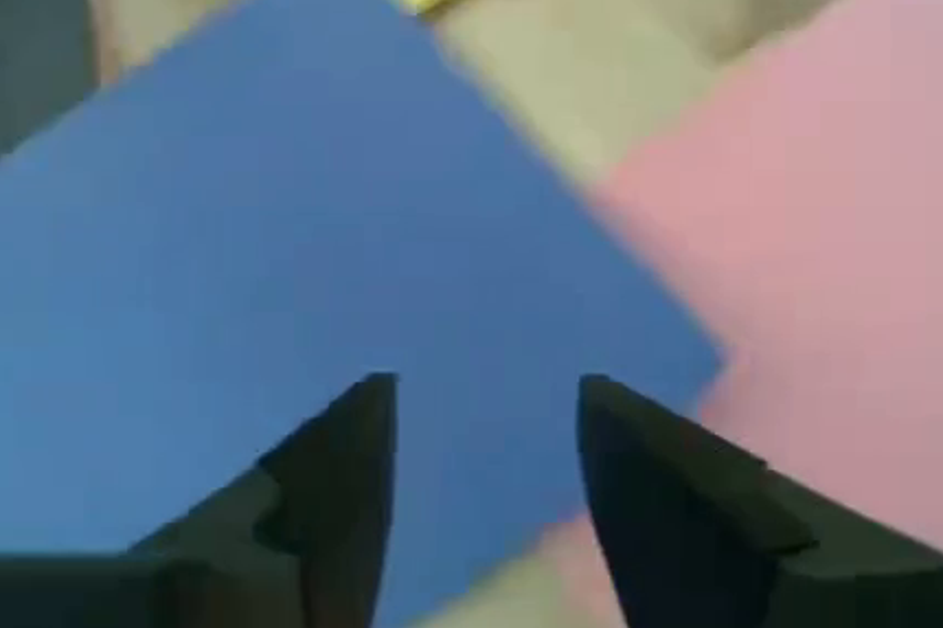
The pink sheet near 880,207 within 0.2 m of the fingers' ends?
yep
